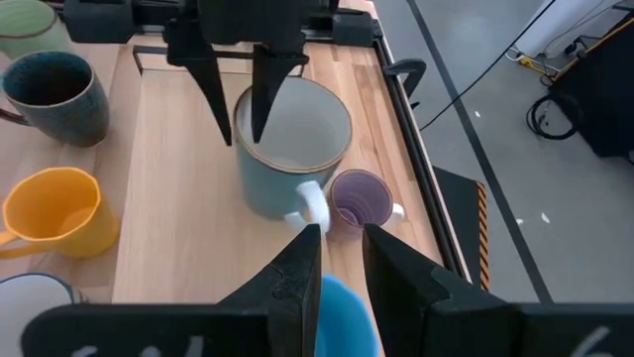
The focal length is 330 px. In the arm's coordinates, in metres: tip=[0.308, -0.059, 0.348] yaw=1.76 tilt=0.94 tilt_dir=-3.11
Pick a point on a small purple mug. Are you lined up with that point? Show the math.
Small purple mug: pixel (359, 201)
Spot straight below the gripper: (266, 344)
Error right in the picture ≈ 0.120 m
Error up in the picture ≈ 0.191 m
Picture right, in the arm's axes = (cos(yaw), sin(yaw)) = (cos(1.76), sin(1.76)) = (-0.188, 0.982)
Picture up, in the arm's axes = (-sin(yaw), cos(yaw)) = (-0.982, -0.188)
Move = error right · picture right + error up · picture up = 0.120 · (-0.188, 0.982) + 0.191 · (-0.982, -0.188) = (-0.210, 0.082) m
Goal = tip + move = (0.308, -0.059) + (-0.210, 0.082) = (0.098, 0.023) m
Distance to move = √((-0.210)² + 0.082²) = 0.225 m
Lined up (within 0.02 m)? 0.225 ≥ 0.02, so no
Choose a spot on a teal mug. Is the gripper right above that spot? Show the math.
Teal mug: pixel (287, 149)
Spot straight below the gripper: (266, 344)
Error right in the picture ≈ -0.010 m (measured parallel to the ground, though from here the point appears right of the landing spot)
Error up in the picture ≈ 0.121 m
Picture right, in the arm's axes = (cos(yaw), sin(yaw)) = (cos(1.76), sin(1.76)) = (-0.188, 0.982)
Picture up, in the arm's axes = (-sin(yaw), cos(yaw)) = (-0.982, -0.188)
Move = error right · picture right + error up · picture up = -0.010 · (-0.188, 0.982) + 0.121 · (-0.982, -0.188) = (-0.117, -0.033) m
Goal = tip + move = (0.308, -0.059) + (-0.117, -0.033) = (0.191, -0.092) m
Distance to move = √((-0.117)² + (-0.033)²) = 0.122 m
Lined up (within 0.02 m)? 0.122 ≥ 0.02, so no
